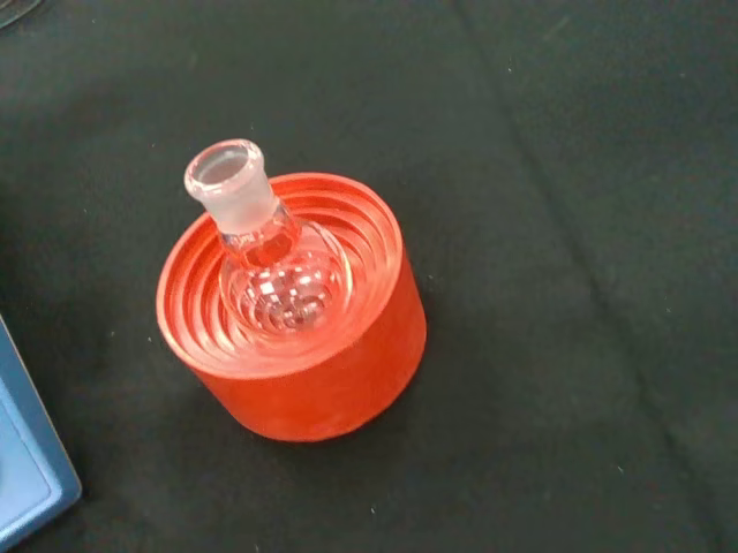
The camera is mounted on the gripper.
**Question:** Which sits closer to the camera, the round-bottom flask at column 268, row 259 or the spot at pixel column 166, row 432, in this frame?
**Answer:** The round-bottom flask at column 268, row 259 is closer to the camera.

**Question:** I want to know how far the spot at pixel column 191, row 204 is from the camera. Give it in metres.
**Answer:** Depth: 0.356 m.

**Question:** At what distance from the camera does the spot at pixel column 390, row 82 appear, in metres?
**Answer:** Its depth is about 0.377 m.

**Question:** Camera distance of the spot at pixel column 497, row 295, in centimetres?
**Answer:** Maybe 29.0 cm.

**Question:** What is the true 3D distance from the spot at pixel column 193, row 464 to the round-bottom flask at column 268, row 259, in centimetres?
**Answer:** Around 9.1 cm.

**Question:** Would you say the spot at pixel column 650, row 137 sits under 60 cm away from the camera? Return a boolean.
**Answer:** true

